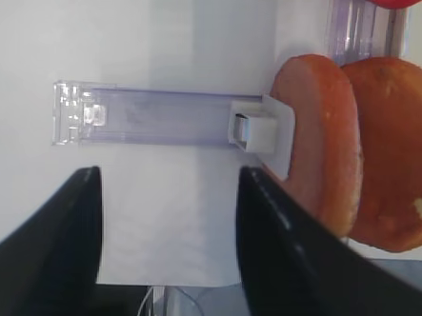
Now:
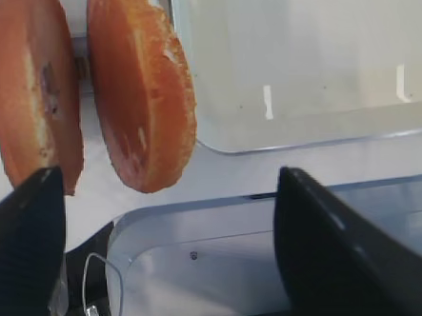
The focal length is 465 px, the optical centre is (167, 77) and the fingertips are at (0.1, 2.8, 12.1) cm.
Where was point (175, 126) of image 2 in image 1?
out of view
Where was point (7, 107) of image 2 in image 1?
[339, 167]
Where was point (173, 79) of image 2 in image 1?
out of view
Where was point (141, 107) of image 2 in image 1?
out of view
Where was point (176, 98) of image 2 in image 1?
out of view
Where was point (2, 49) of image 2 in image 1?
[339, 119]
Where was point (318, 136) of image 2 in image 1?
out of view
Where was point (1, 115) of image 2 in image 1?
[332, 173]
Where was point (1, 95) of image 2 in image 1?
[336, 157]
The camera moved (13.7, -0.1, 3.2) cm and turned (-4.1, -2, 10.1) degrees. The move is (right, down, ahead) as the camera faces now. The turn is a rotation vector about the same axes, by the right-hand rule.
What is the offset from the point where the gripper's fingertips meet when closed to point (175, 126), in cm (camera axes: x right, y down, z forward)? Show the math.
In image 1: out of view, so can't triangulate
Depth: about 16.8 cm
Right of the camera = (x - centre x) * depth / focal length = (175 - 167) * 16.8 / 465 = 0.3 cm
Down from the camera = (y - centre y) * depth / focal length = (126 - 77) * 16.8 / 465 = 1.8 cm
Offset = (right, down, depth) - fingertips = (0.3, 1.8, 16.8) - (0.1, 2.8, 12.1) = (0.2, -1.0, 4.7) cm
Between the fingers? no
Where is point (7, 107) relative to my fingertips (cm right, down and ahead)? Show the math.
In image 1: (339, 167)
Lens distortion: small
Without the rotation = (339, 167) rotated by (4.1, 2, -10.1) degrees = (366, 101)
Shift in x = 366 - 7 = 359 px
Pixels from centre = 366 - 167 = 199 px
Depth = (focal length * move right - pixels from centre * move ahead) / shift = (465 * 13.7 - 199 * 3.2) / 359 = (6370.5 - 636.8) / 359 = 5733.7 / 359 = 16.0 cm
Right of the camera = (x - centre x) * depth / focal length = (7 - 167) * 16.0 / 465 = -5.5 cm
Down from the camera = (y - centre y) * depth / focal length = (107 - 77) * 16.0 / 465 = 1.0 cm
Offset = (right, down, depth) - fingertips = (-5.5, 1.0, 16.0) - (0.1, 2.8, 12.1) = (-5.6, -1.8, 3.9) cm
Between the fingers? no
